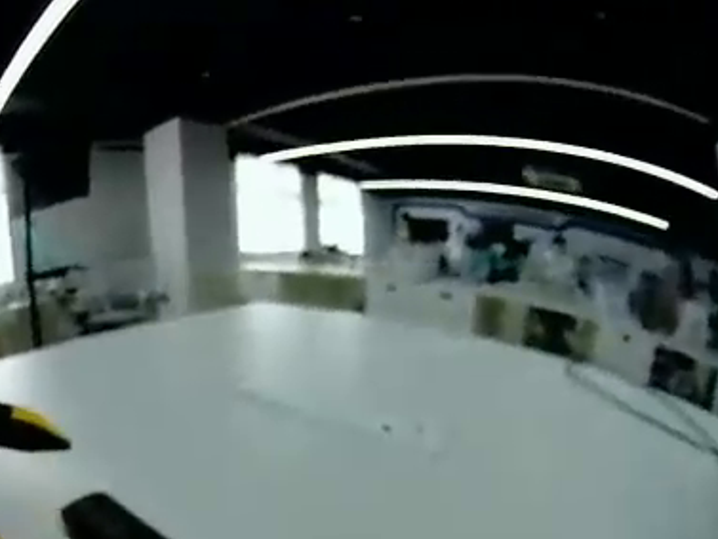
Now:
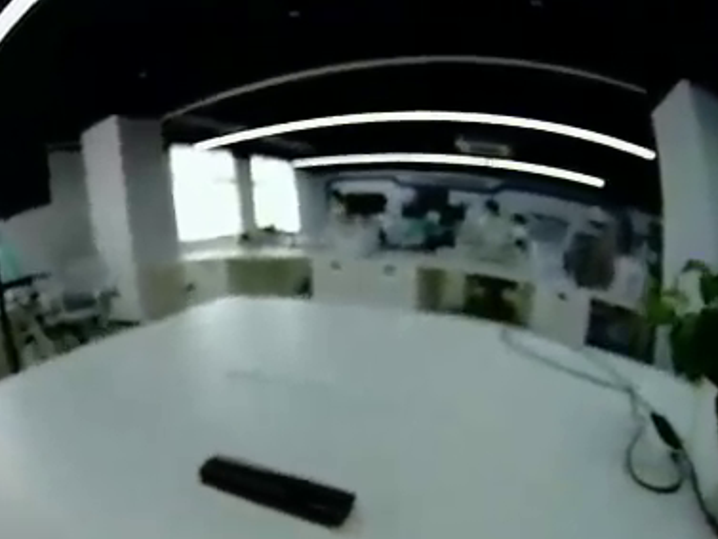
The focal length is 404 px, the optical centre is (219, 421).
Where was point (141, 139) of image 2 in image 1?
[204, 145]
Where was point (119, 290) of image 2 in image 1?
[168, 295]
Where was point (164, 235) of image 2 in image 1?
[223, 244]
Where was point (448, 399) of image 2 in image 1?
[493, 443]
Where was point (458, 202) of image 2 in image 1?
[523, 237]
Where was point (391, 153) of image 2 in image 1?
[457, 180]
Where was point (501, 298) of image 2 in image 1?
[561, 338]
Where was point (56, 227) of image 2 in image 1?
[106, 225]
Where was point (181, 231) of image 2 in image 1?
[242, 242]
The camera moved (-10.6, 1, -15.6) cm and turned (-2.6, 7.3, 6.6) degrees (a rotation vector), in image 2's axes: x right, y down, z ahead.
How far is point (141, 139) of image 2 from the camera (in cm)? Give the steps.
In image 1: (204, 145)
Lens distortion: too large to triangulate
Estimated depth ≈ 325.1 cm
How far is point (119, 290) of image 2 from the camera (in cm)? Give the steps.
In image 1: (168, 295)
Lens distortion: too large to triangulate
Estimated depth ≈ 347.2 cm
